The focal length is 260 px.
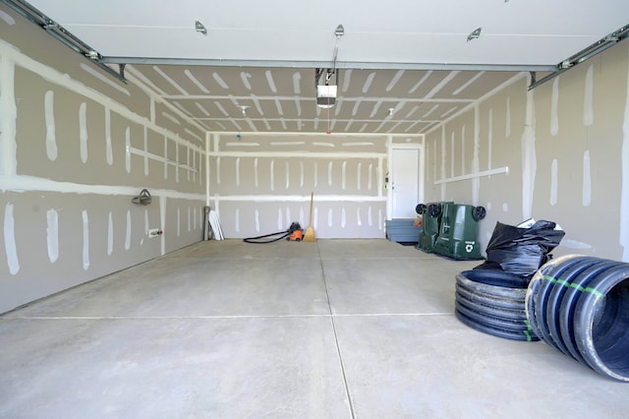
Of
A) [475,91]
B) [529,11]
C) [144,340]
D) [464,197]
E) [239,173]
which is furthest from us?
[239,173]

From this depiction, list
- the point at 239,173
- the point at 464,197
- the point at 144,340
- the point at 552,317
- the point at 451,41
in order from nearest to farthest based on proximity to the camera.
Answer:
the point at 552,317 → the point at 144,340 → the point at 451,41 → the point at 464,197 → the point at 239,173

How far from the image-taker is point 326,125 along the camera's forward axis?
622cm

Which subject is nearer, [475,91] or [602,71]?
[602,71]

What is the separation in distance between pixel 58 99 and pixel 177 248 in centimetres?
320

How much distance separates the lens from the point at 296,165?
6.98 m

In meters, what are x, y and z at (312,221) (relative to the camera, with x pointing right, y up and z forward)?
(-0.07, -0.34, 7.09)

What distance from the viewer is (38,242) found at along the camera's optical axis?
2.46 meters

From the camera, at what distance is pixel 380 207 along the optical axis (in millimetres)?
7090

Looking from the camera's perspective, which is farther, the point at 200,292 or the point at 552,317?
the point at 200,292

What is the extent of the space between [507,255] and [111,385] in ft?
9.97

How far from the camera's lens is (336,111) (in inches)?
206

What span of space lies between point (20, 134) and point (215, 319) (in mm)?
2419

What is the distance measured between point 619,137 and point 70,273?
5850mm

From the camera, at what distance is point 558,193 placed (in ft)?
10.4

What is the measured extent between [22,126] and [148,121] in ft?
6.53

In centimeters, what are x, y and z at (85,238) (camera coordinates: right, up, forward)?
(-266, -34, 298)

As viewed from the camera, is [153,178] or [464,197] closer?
[153,178]

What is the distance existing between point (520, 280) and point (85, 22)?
178 inches

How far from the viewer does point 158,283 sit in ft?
10.1

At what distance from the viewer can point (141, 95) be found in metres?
3.98

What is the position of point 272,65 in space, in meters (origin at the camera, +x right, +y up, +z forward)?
(-0.49, 1.67, 2.99)

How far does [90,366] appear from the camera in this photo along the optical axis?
1.53 m
